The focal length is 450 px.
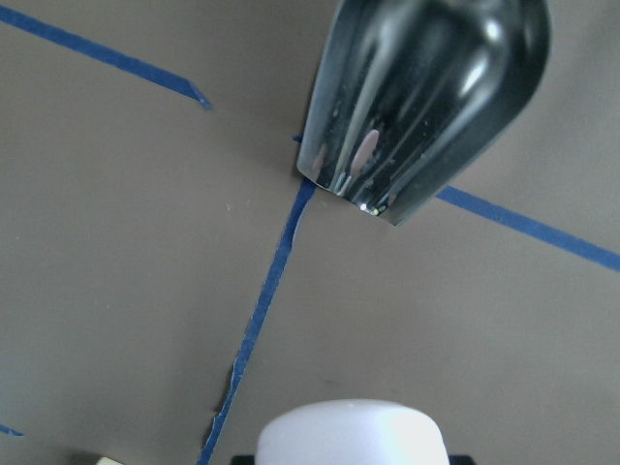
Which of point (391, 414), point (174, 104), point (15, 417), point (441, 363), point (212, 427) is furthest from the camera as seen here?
point (15, 417)

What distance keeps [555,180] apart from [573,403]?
16.6 cm

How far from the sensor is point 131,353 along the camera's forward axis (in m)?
0.37

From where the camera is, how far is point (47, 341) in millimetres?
385

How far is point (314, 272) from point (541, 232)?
14.5 centimetres

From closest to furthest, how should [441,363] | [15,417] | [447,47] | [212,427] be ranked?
[447,47]
[441,363]
[212,427]
[15,417]

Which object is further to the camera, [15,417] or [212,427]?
[15,417]

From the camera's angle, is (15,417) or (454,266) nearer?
(454,266)

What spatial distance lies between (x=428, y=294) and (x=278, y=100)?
6.26 inches

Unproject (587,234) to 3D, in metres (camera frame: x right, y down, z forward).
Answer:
(0.164, 0.002, 0.265)

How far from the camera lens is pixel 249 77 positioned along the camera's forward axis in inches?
10.41

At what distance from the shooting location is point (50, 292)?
1.187 feet

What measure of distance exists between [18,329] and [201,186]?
9.09 inches

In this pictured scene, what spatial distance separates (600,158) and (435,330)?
14.6 cm

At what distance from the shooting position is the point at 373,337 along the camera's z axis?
0.32 m

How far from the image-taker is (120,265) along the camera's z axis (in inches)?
13.32

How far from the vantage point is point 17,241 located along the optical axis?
13.68 inches

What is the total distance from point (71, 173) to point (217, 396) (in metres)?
0.21

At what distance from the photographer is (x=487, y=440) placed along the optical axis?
1.111 feet

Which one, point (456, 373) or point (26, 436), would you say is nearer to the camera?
point (456, 373)

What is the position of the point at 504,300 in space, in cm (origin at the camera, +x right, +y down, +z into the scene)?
(12.5, 4.5, 29.1)

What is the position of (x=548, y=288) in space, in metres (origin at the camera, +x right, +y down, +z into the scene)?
(0.150, 0.036, 0.282)

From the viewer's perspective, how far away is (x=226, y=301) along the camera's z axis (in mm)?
333
